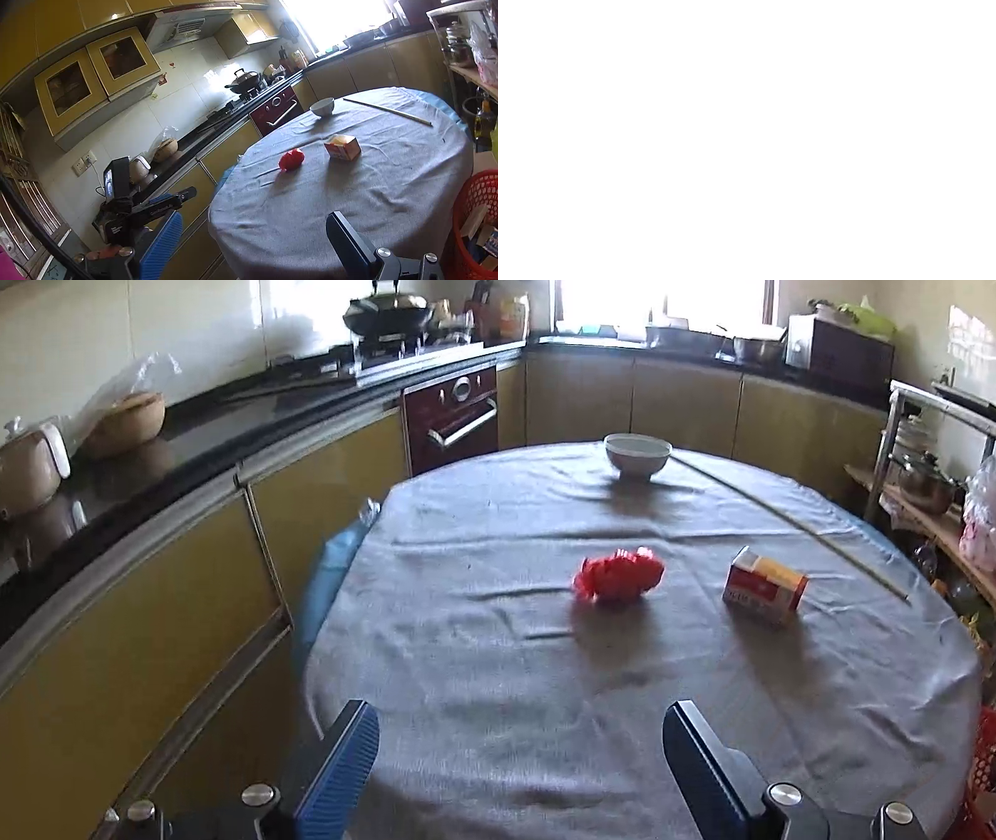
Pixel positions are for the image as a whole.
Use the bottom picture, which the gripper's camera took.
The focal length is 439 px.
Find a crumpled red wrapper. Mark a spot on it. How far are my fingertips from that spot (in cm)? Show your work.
Where the fingertips would meet: pixel (517, 704), depth ≈ 13.1 cm
Crumpled red wrapper: pixel (619, 576), depth ≈ 41.0 cm
Forward = object depth − fingertip depth = 41.0 − 13.1 = 27.9 cm
Right of the fingertips ≈ 9.7 cm
Down from the fingertips ≈ -4.8 cm
Straight-line distance = √(forward² + right² + down²) = √(27.9² + 9.7² + (-4.8)²) = 29.9 cm
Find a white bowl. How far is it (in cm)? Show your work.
Position in the image: (637, 455)
Edge pixels: (605, 451), (667, 461)
Apparent size = √((667 − 605)² + (461 − 451)²) = 63 px
Physical size ≈ 10.1 cm
Distance = focal length × physical size ÷ apparent size = 439 × 10.1 ÷ 63 = 70.4 cm
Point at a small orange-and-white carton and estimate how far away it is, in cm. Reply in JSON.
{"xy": [766, 588], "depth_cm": 38.6}
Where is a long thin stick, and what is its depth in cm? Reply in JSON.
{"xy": [798, 523], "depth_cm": 58.0}
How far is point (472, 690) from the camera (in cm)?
33.7
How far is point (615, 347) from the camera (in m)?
1.466
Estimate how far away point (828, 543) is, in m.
0.533
